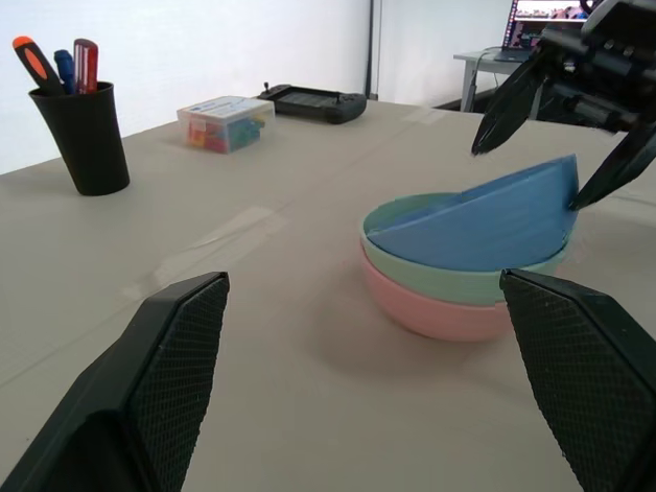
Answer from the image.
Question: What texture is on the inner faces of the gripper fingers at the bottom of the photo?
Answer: A fine grid-like texture

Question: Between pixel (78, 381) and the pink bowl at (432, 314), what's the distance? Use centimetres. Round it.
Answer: 22

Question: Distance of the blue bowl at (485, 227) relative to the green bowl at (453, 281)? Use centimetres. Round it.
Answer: 4

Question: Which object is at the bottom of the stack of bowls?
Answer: The pink bowl

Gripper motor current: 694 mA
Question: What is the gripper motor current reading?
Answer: 694 mA

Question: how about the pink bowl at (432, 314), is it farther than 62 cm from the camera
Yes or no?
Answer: no

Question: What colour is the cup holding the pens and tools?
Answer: Black

